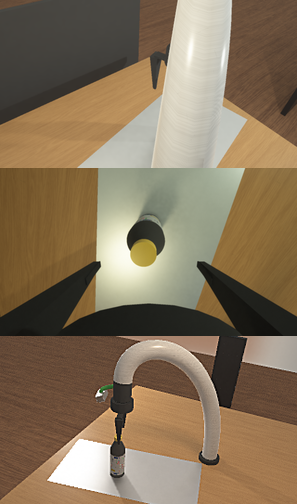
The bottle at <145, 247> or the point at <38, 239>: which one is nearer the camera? bottle at <145, 247>
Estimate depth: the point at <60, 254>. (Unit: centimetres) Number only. 35.3
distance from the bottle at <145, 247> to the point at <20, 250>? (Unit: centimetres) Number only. 38.1
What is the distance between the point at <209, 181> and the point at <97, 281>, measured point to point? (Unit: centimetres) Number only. 36.1
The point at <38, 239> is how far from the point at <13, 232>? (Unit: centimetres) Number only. 6.1
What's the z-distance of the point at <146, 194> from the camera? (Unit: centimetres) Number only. 29.5
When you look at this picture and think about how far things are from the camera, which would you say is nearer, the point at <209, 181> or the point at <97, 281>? point at <209, 181>
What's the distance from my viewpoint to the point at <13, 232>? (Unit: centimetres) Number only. 33.6
